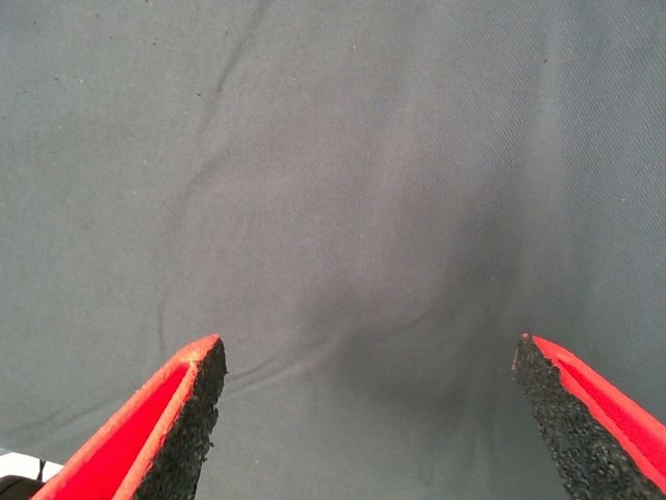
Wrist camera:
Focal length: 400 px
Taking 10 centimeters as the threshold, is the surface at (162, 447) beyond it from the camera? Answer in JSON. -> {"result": false}
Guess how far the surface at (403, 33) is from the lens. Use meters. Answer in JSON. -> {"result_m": 0.151}
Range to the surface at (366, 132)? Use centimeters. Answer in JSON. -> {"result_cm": 16.0}
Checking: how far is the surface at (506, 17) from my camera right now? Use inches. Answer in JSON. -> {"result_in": 5.8}
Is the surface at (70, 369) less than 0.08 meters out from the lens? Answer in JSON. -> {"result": false}
